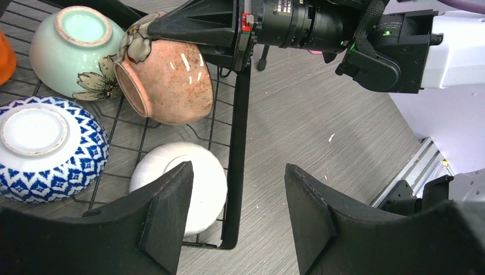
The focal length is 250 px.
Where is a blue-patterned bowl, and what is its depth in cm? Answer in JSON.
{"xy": [48, 146], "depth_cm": 22.4}
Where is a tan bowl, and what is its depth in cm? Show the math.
Position in the image: (166, 77)
Edge pixels: (136, 22), (186, 122)
Size in pixels = sqrt((186 - 136)^2 + (122 - 22)^2) = 112 px
Real size: about 11.0 cm
Depth = focal length * real size / size in pixels = 250 * 11.0 / 112 = 24.6 cm
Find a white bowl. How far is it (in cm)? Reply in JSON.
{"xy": [203, 172], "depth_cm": 27.5}
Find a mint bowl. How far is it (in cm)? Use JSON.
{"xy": [74, 48], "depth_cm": 26.3}
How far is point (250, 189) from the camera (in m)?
0.387
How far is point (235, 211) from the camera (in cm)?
30.7
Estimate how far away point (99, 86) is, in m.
0.293
